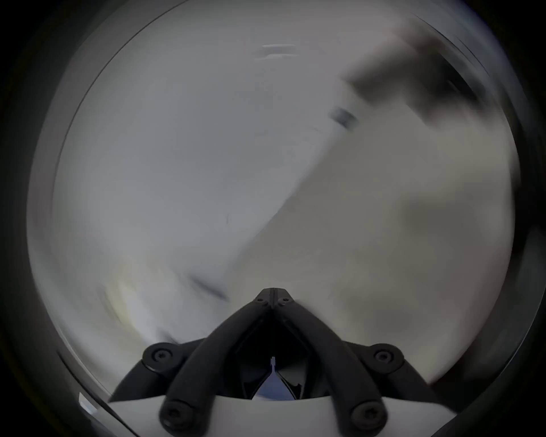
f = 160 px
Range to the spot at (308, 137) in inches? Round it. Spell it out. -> forty-eight inches
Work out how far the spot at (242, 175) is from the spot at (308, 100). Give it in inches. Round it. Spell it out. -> thirty-six inches
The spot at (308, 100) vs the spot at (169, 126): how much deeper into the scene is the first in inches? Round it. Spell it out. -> nine inches
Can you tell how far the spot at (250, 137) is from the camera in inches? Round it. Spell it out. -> forty-four inches
